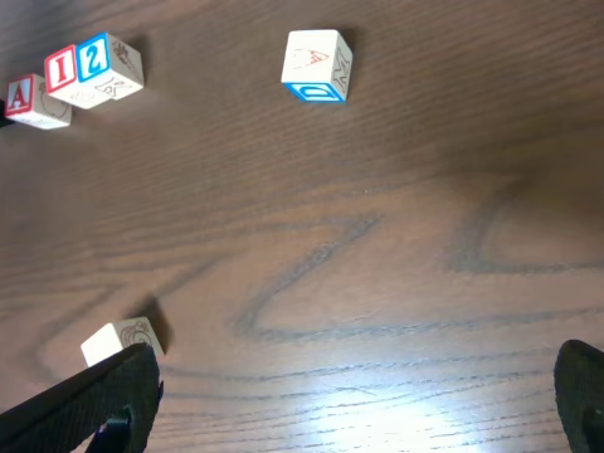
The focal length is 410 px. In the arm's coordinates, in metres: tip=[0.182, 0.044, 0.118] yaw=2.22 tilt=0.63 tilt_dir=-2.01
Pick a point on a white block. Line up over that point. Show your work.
White block: pixel (317, 68)
Where the gripper would land: (430, 318)
Offset right in the picture: about -0.055 m
Offset up in the picture: about 0.135 m
Picture right, in the arm's axes = (cos(yaw), sin(yaw)) = (cos(2.22), sin(2.22)) = (-0.605, 0.797)
Picture up, in the arm's axes = (-sin(yaw), cos(yaw)) = (-0.797, -0.605)
Move = offset right * picture right + offset up * picture up = -0.055 * (-0.605, 0.797) + 0.135 * (-0.797, -0.605) = (-0.074, -0.126) m
Goal = tip + move = (0.182, 0.044) + (-0.074, -0.126) = (0.108, -0.082) m
Length of the move = sqrt((-0.074)^2 + (-0.126)^2) = 0.146 m
Lined up before the move (within 0.02 m)? 0.146 >= 0.02, so no
